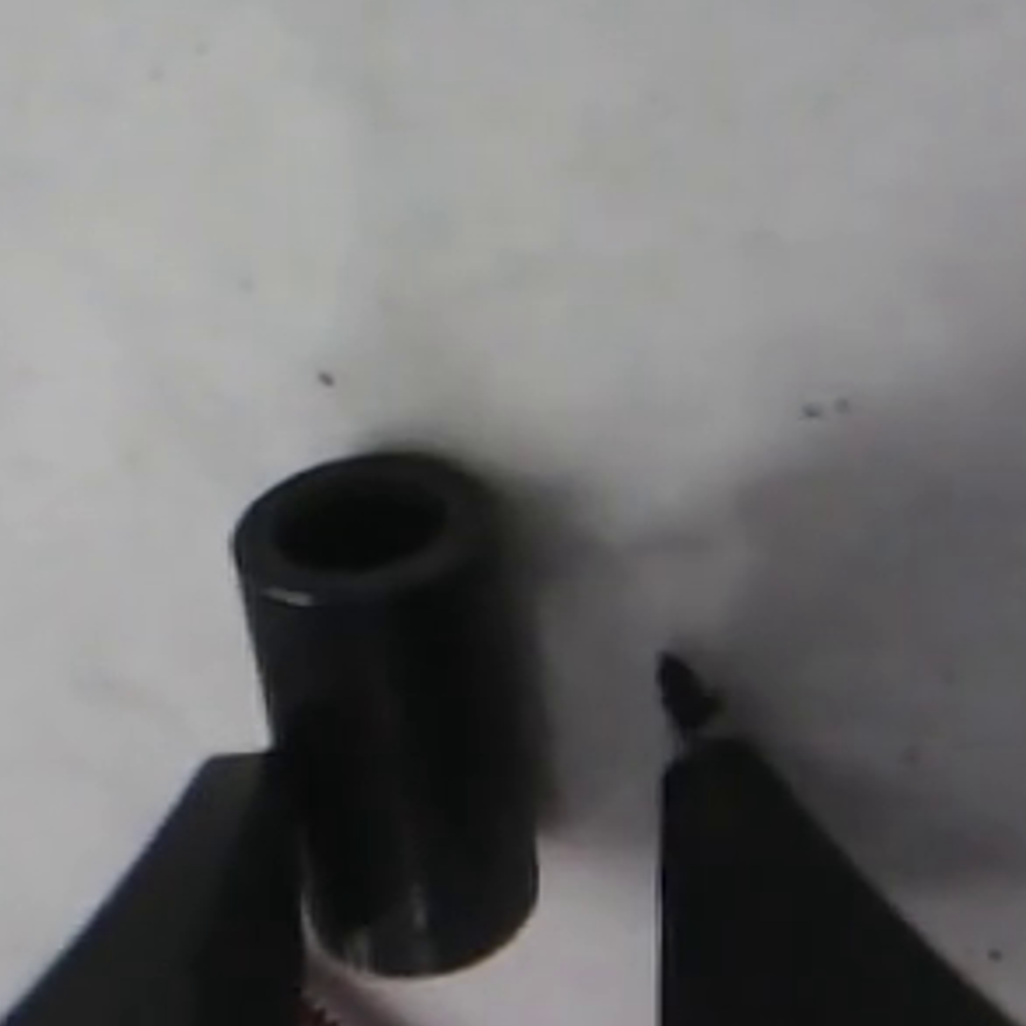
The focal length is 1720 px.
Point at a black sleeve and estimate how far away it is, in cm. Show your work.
Location: (386, 681)
Edges: (355, 456), (460, 967)
Size in pixels = sqrt((460 - 355)^2 + (967 - 456)^2) = 522 px
True size: about 3.6 cm
Depth = focal length * true size / size in pixels = 1720 * 3.6 / 522 = 11.9 cm
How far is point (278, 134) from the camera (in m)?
0.118
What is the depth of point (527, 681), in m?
0.127
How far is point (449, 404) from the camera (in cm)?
12.0
